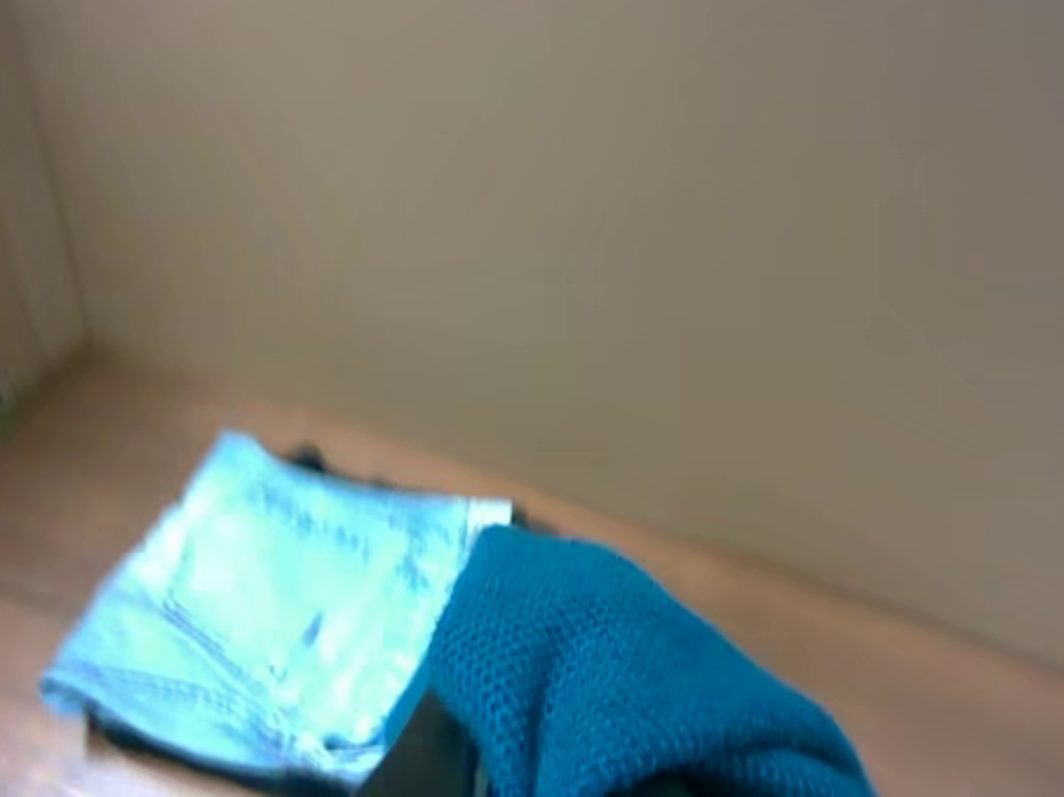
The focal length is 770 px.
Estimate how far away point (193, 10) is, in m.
0.519
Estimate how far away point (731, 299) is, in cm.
54.7
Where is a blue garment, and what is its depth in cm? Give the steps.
Location: (247, 643)
Edges: (191, 757), (339, 480)
Apparent size = √((339 − 191)² + (757 − 480)²) = 314 px
Actual size ≈ 22.4 cm
Depth = focal length × actual size / apparent size = 770 × 22.4 / 314 = 54.9 cm
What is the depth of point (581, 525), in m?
0.725
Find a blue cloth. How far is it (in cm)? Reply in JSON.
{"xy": [604, 694], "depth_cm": 7.0}
